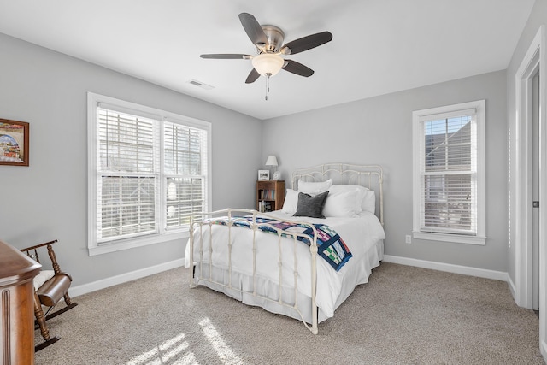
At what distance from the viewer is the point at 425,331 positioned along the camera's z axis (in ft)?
7.22

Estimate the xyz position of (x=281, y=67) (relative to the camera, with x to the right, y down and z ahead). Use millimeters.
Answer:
(75, -1070, 2471)

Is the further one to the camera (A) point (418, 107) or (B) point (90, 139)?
(A) point (418, 107)

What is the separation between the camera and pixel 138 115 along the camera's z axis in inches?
138

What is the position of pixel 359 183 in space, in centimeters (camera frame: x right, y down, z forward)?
(141, 1, 438)

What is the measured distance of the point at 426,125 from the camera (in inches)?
152

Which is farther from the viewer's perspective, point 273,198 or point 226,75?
point 273,198

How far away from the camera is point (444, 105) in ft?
12.1

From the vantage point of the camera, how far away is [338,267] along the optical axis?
89.1 inches

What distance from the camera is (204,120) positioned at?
4.40 metres

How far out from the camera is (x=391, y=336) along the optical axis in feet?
6.98

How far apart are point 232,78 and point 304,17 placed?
1.50 metres

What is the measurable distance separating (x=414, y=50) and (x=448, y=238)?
8.15 ft

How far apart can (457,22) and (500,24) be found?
41 centimetres

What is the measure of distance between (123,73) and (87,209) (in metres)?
1.73

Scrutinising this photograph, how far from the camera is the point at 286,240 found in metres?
2.38

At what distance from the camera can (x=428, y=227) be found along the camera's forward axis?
12.6 ft

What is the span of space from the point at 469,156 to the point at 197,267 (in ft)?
12.4

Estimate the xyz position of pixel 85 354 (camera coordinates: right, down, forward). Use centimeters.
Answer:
(-137, 125, 194)

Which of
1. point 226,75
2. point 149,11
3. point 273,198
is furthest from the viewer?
point 273,198

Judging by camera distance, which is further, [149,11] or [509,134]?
[509,134]

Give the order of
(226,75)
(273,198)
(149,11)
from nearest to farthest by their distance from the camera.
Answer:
(149,11)
(226,75)
(273,198)

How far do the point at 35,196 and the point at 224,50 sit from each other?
241cm
